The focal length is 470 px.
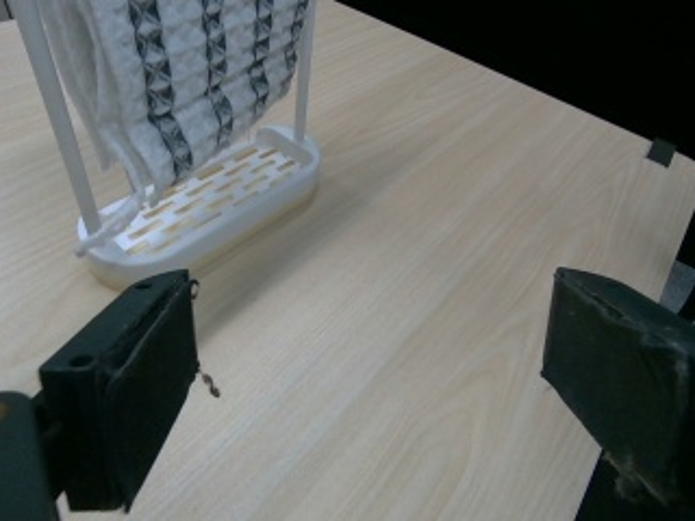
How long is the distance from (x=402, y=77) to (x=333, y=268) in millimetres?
276

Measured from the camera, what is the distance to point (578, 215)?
36.7 cm

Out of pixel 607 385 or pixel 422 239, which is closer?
pixel 607 385

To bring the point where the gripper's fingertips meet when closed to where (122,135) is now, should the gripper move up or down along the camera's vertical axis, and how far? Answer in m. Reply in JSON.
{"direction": "up", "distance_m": 0.056}

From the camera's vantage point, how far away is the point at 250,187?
312mm

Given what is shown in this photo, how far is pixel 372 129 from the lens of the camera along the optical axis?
404mm

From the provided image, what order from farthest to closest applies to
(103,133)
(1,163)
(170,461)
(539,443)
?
1. (1,163)
2. (539,443)
3. (170,461)
4. (103,133)

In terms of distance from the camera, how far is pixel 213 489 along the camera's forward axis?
0.197 meters

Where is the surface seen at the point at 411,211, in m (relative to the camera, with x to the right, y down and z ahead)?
(0.045, -0.035, 0.339)

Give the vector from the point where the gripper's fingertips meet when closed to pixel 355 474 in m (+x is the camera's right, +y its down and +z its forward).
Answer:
(-0.003, 0.088, 0.097)

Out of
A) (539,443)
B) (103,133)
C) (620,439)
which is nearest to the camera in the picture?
(620,439)

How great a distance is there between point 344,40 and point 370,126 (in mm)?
174

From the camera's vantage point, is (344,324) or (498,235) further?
(498,235)

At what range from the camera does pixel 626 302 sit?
0.079 m

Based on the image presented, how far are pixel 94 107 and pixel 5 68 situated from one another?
29.8 centimetres

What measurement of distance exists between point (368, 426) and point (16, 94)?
0.370 meters

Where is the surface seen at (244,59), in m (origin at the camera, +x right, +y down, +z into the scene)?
(-0.049, -0.095, 0.220)

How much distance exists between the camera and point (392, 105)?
0.438m

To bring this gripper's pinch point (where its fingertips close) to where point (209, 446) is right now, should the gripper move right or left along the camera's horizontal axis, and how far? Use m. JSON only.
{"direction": "left", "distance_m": 0.068}

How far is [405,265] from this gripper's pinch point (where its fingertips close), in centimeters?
19.1

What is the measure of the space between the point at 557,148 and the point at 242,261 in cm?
31.0

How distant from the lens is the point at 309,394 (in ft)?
0.766

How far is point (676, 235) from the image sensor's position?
1.217 feet

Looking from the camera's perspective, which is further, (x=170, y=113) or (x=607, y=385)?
(x=170, y=113)

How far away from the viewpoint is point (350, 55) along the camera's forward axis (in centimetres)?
49.6

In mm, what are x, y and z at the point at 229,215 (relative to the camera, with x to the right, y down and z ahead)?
(-69, -26, 273)

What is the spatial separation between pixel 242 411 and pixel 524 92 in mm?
439
